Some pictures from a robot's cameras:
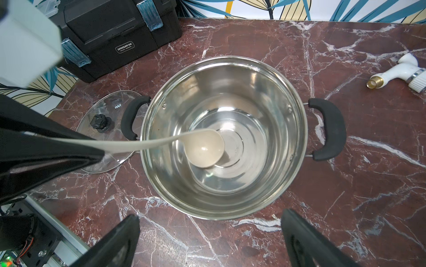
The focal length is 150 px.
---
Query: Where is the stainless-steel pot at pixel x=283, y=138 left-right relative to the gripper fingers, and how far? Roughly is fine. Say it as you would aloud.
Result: right one hundred seventeen millimetres
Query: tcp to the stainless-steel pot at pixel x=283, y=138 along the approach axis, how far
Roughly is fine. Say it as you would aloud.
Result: one hundred forty-seven millimetres
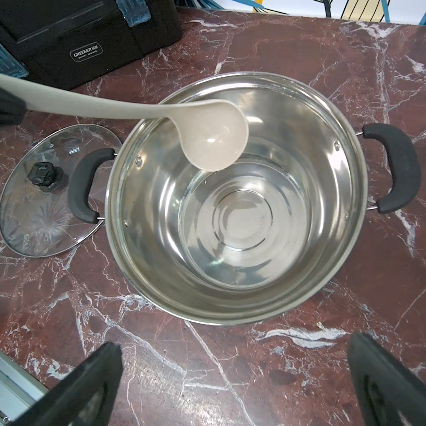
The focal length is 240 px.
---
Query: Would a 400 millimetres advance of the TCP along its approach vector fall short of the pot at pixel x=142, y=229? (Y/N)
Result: N
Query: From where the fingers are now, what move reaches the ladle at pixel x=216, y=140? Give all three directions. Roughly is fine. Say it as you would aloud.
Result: left twenty-four millimetres; up twenty-seven millimetres; forward two hundred thirty-nine millimetres
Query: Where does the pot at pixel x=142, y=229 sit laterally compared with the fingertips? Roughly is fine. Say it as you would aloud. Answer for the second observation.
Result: left one hundred eight millimetres
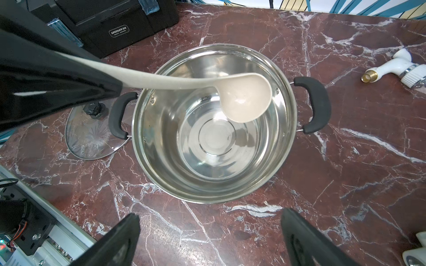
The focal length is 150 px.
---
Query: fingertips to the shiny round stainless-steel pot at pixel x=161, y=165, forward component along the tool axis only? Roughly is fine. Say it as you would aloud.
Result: one hundred thirty-nine millimetres
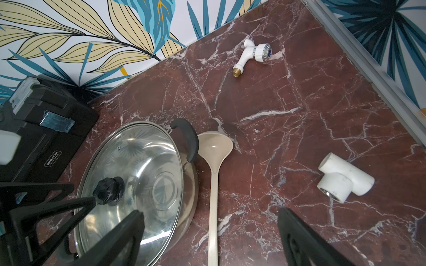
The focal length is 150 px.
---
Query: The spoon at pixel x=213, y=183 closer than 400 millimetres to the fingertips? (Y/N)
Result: Y
